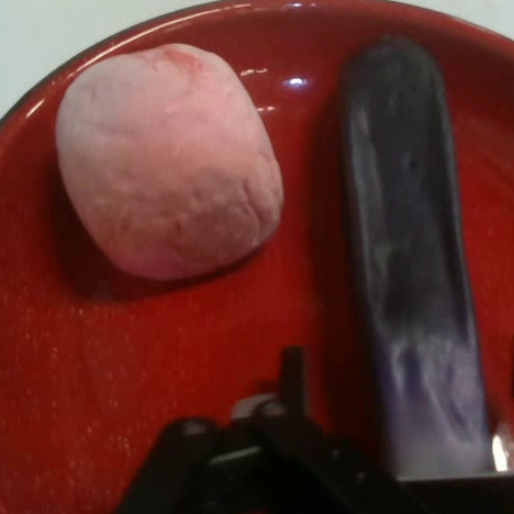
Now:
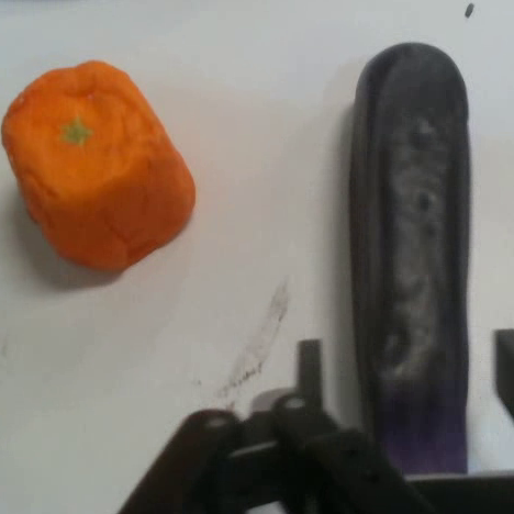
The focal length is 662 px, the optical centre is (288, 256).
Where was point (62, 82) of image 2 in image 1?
out of view
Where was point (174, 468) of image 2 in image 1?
on the gripper
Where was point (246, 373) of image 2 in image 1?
out of view
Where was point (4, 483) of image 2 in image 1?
out of view
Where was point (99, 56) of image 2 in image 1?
out of view
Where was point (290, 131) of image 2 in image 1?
out of view
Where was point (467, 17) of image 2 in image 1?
out of view
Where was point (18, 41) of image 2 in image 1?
out of view
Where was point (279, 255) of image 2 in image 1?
out of view
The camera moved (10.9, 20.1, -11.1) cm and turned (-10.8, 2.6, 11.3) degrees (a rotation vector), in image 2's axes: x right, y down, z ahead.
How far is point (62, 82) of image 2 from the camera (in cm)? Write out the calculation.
In image 1: out of view, so can't triangulate
Depth: about 21.6 cm
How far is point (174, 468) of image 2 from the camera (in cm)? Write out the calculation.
In image 1: it moves with the camera, so can't triangulate
Depth: about 11.4 cm
